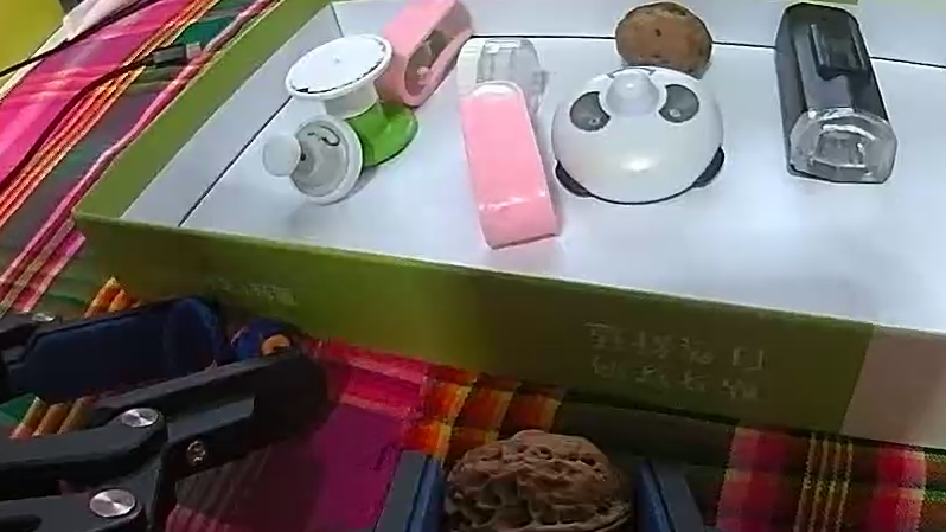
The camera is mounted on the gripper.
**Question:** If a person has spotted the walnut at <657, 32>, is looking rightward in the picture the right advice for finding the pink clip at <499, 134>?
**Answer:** No

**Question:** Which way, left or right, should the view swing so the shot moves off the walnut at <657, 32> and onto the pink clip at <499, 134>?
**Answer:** Left

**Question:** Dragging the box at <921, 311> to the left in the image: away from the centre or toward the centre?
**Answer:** Toward the centre

